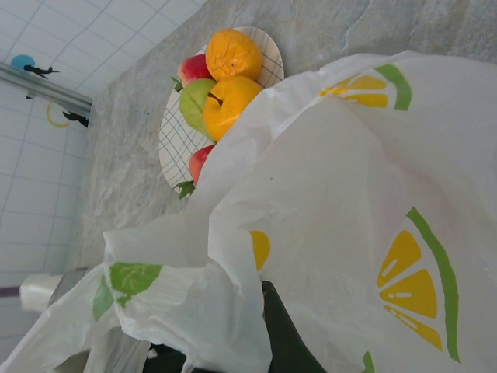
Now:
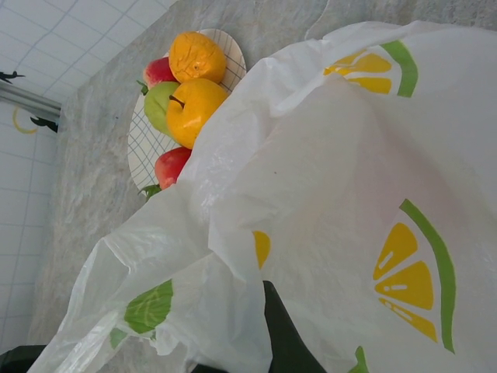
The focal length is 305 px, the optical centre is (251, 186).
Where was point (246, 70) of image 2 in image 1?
[282, 68]
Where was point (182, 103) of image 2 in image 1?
[220, 101]
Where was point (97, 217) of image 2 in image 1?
[126, 210]
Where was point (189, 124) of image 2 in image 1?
[228, 122]
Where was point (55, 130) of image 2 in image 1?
[85, 125]
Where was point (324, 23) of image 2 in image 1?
[367, 21]
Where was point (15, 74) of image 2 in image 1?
[51, 70]
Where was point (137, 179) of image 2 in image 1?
[167, 174]
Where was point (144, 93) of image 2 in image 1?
[178, 90]
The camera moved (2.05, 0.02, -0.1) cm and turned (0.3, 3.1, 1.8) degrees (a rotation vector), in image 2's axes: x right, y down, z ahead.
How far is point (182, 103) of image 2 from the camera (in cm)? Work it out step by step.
Match in image 1: (220, 101)
Lens distortion: small
With the camera's turn undone = (220, 101) rotated by (-0.3, -3.1, -1.8) degrees = (201, 103)
Parallax in x = 201 - 182 = 19 px
Pixels from centre = 201 - 251 = -50 px
Depth = (focal length × move right - pixels from centre × move ahead) / parallax = (305 × 2.05 - (-50) × (-0.1)) / 19 = (625.25 - 5) / 19 = 620.25 / 19 = 32.6 cm
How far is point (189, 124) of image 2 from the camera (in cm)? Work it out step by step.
Match in image 1: (228, 122)
Lens distortion: small
With the camera's turn undone = (228, 122) rotated by (-0.3, -3.1, -1.8) degrees = (209, 124)
Parallax in x = 209 - 189 = 20 px
Pixels from centre = 209 - 251 = -42 px
Depth = (focal length × move right - pixels from centre × move ahead) / parallax = (305 × 2.05 - (-42) × (-0.1)) / 20 = (625.25 - 4.2) / 20 = 621.05 / 20 = 31.1 cm
